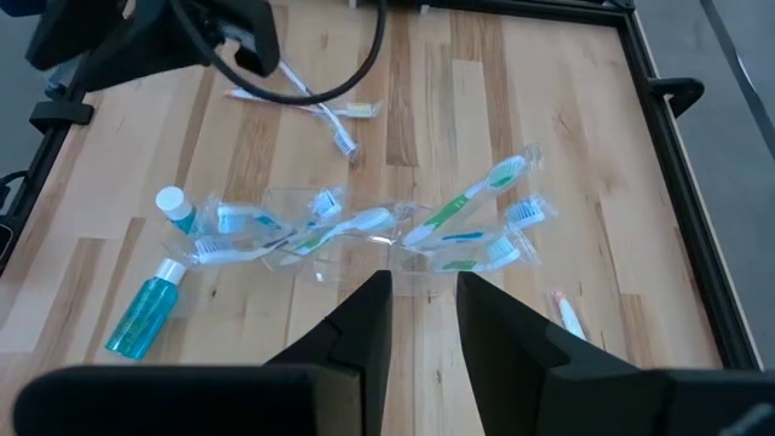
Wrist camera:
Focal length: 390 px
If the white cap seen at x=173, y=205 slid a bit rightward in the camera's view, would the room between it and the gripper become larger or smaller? smaller
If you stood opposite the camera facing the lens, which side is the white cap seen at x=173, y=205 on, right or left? right
